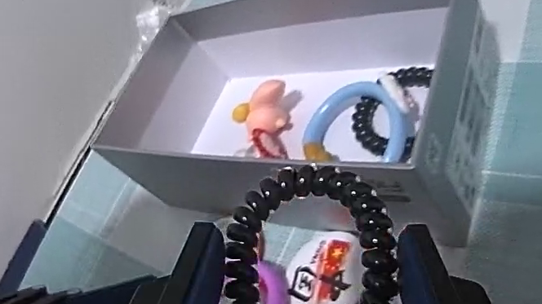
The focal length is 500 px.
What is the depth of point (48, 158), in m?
1.017
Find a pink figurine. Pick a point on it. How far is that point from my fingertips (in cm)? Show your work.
Where the fingertips would meet: at (316, 244), depth ≈ 12.9 cm
Pink figurine: at (264, 119), depth ≈ 26.0 cm
Ahead = object depth − fingertip depth = 26.0 − 12.9 = 13.1 cm
Right of the fingertips ≈ -2.6 cm
Down from the fingertips ≈ -2.9 cm
Total distance = √(ahead² + right² + down²) = √(13.1² + (-2.6)² + (-2.9)²) = 13.7 cm
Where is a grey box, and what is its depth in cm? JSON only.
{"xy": [169, 134], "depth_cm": 28.8}
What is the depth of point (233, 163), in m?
0.186
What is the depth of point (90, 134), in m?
1.096
